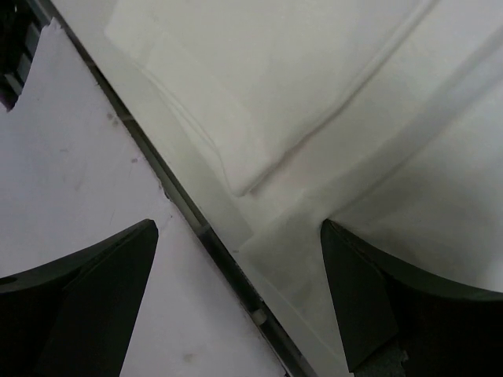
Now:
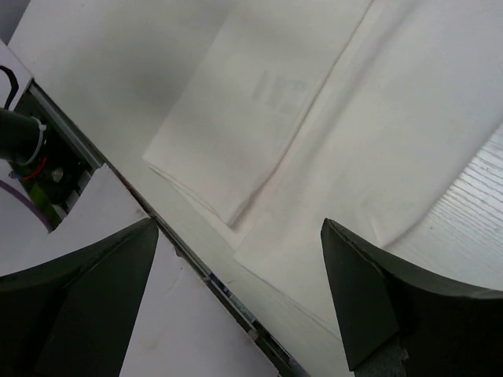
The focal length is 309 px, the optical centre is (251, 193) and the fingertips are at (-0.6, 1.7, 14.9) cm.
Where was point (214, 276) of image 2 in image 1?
[214, 236]
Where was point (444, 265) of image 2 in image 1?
out of view
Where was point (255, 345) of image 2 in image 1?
[260, 335]
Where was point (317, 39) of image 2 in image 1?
out of view
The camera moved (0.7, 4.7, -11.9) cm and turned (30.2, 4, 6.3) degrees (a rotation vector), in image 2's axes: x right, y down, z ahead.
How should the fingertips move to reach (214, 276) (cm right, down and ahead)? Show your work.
Same point in image 1: (214, 236)
Lens distortion: small
With the camera's turn undone = (214, 236) rotated by (-30.2, -4, -6.3) degrees = (196, 444)
Parallax in y = 444 - 276 = 168 px
Pixels from centre = 444 - 193 = 251 px
Depth = (focal length × move down - pixels from centre × move ahead) / parallax = (309 × 4.7 - 251 × (-11.9)) / 168 = (1452.3 - (-2986.9)) / 168 = 4439.2 / 168 = 26.4 cm
Right of the camera = (x - centre x) × depth / focal length = (214 - 251) × 26.4 / 309 = -3.2 cm
Down from the camera = (y - centre y) × depth / focal length = (276 - 193) × 26.4 / 309 = 7.1 cm
From the fingertips = (right, down, depth) - fingertips = (-3.2, 7.1, 26.4) - (-0.6, 1.7, 14.9) = (-2.6, 5.4, 11.5) cm
Would the fingertips close on that exact spot? no
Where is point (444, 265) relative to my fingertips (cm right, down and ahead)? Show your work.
Same point in image 1: out of view, so can't triangulate
Estimated depth ≈ 18.9 cm
Right of the camera ≈ 12.0 cm
Down from the camera ≈ 4.5 cm
From the fingertips = (right, down, depth) - fingertips = (12.0, 4.5, 18.9) - (-0.6, 1.7, 14.9) = (12.6, 2.8, 4.0) cm
Would the fingertips close on that exact spot? no
